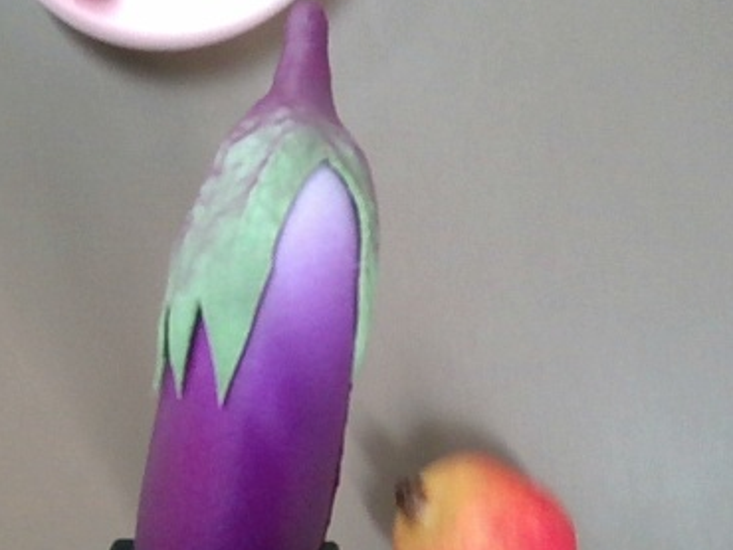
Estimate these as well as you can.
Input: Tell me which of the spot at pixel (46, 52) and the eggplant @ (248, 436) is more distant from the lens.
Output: the spot at pixel (46, 52)
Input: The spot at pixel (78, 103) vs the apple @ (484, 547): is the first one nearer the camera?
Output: no
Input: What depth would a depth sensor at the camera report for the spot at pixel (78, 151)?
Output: 0.397 meters
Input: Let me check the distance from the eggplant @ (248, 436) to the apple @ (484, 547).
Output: 0.221 meters
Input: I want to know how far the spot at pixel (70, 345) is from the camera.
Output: 0.396 meters
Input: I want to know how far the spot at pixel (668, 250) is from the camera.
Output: 0.379 meters
